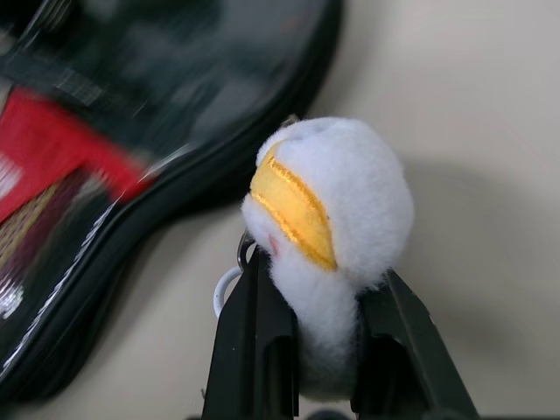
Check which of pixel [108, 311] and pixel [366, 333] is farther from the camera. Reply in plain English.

I'd go with pixel [108, 311].

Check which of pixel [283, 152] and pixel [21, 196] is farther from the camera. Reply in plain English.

I'd go with pixel [21, 196].

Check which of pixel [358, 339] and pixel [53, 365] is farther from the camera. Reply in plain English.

I'd go with pixel [53, 365].

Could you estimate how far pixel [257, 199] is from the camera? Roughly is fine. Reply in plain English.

I'd estimate 3 in.

